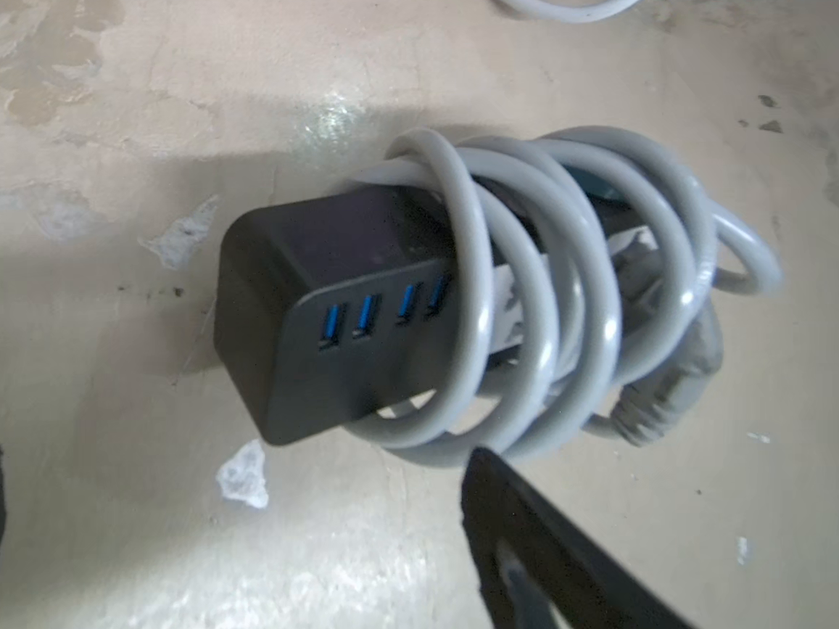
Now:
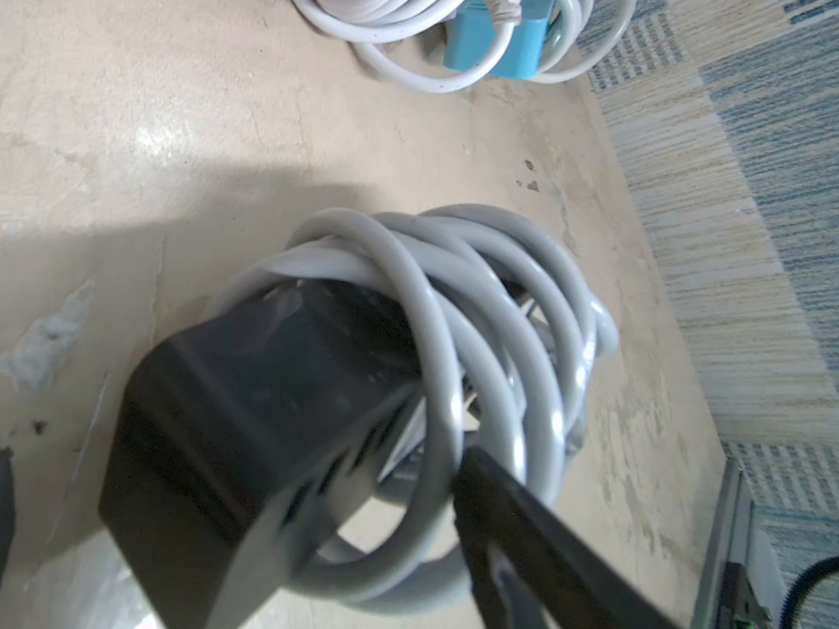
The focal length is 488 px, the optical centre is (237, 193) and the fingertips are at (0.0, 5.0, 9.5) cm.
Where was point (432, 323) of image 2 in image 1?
[466, 208]
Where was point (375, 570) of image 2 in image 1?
[417, 420]
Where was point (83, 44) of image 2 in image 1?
[211, 19]
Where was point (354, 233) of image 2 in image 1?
[418, 145]
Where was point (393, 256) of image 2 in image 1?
[442, 158]
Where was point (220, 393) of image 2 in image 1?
[275, 242]
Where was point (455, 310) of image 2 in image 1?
[497, 202]
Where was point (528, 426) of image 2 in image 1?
[588, 319]
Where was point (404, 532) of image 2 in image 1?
[439, 389]
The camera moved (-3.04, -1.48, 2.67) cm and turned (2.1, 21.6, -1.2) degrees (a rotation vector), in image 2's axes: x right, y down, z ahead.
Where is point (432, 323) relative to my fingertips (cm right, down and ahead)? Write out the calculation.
Same point in image 1: (466, 208)
Lens distortion: small
With the camera's turn undone = (466, 208) rotated by (-2.1, -21.6, 1.2) degrees = (267, 226)
Parallax in x = 267 − 432 = -165 px
Pixels from centre = 267 − 237 = 30 px
Depth = (focal length × move right − pixels from centre × move ahead) ÷ parallax = (488 × (-3.04) − 30 × 2.67) ÷ (-165) = (-1483.52 − 80.1) ÷ (-165) = -1563.62 ÷ (-165) = 9.5 cm
Right of the camera = (x − centre x) × depth ÷ focal length = (432 − 237) × 9.5 ÷ 488 = 3.8 cm
Down from the camera = (y − centre y) × depth ÷ focal length = (323 − 193) × 9.5 ÷ 488 = 2.5 cm
From the fingertips = (right, down, depth) − fingertips = (3.8, 2.5, 9.5) − (0.0, 5.0, 9.5) = (3.8, -2.5, 0.0) cm
Between the fingers? no
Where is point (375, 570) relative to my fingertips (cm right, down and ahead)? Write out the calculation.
Same point in image 1: (417, 420)
Lens distortion: small
With the camera's turn undone = (417, 420) rotated by (-2.1, -21.6, 1.2) degrees = (222, 429)
Parallax in x = 222 − 375 = -153 px
Pixels from centre = 222 − 237 = -15 px
Depth = (focal length × move right − pixels from centre × move ahead) ÷ parallax = (488 × (-3.04) − (-15) × 2.67) ÷ (-153) = (-1483.52 − (-40.05)) ÷ (-153) = -1443.47 ÷ (-153) = 9.4 cm
Right of the camera ≈ 2.7 cm
Down from the camera ≈ 6.8 cm
From the fingertips = (right, down, depth) − fingertips = (2.7, 6.8, 9.4) − (0.0, 5.0, 9.5) = (2.7, 1.8, -0.1) cm
Between the fingers? maybe
